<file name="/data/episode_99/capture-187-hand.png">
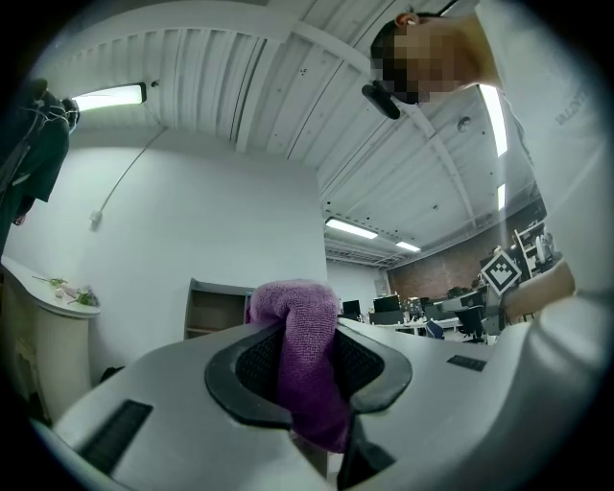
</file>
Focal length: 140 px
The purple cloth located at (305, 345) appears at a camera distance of 8 centimeters.
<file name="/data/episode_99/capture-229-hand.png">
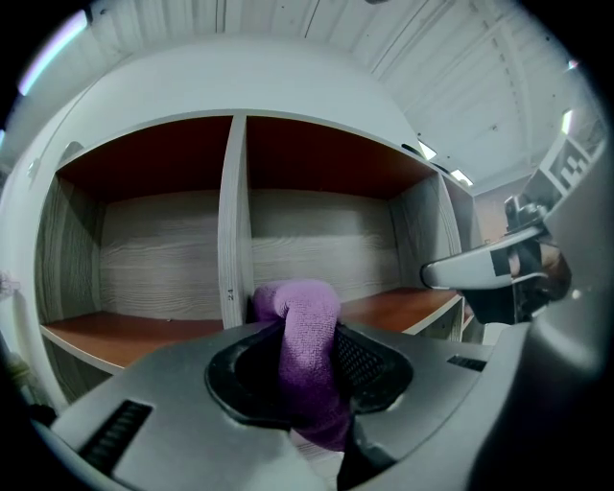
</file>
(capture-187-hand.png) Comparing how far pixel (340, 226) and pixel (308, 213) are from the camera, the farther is pixel (340, 226).
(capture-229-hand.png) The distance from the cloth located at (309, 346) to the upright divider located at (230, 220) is 9 centimeters.
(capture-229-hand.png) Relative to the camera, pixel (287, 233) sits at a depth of 23 centimeters.
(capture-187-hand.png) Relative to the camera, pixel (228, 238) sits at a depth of 97 centimeters.
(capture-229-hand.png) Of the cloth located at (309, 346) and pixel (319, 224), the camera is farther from pixel (319, 224).
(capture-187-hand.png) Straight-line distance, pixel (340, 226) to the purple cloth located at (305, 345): 240 centimeters.
